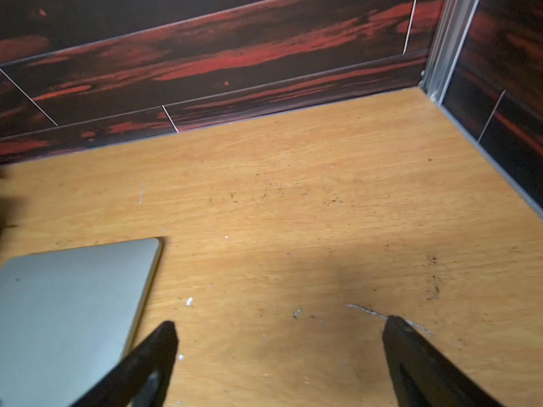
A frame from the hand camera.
Question: Point <222, 211> and point <185, 308>: which one is nearer to the camera?
Answer: Point <185, 308>.

Question: is point <279, 273> closer than 0.4 metres to the camera
(Y/N)
Answer: Y.

Question: Work out which of point <169, 347> and point <374, 379> is closer to the camera.
Answer: Point <169, 347>.

Question: Would you say point <2, 133> or point <176, 283> is farther from the camera?
Answer: Point <2, 133>.

Question: How far is it from point <2, 133> over to point <169, 347>?
Answer: 0.674 metres.

Question: Distance between point <185, 308> and point <374, 379> please
Answer: 0.176 metres.

